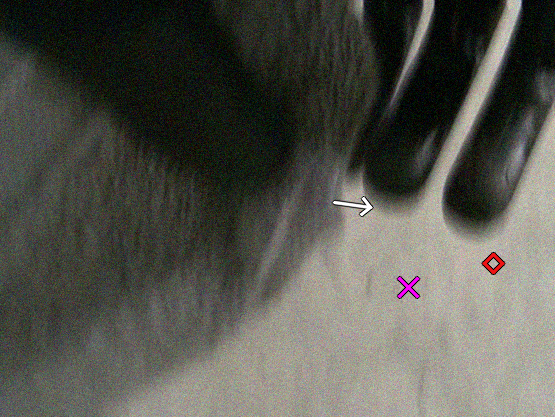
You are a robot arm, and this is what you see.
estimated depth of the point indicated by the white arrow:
59.5 centimetres
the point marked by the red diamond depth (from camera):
59.6 centimetres
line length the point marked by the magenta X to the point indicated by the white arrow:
10.5 centimetres
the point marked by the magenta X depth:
57.9 centimetres
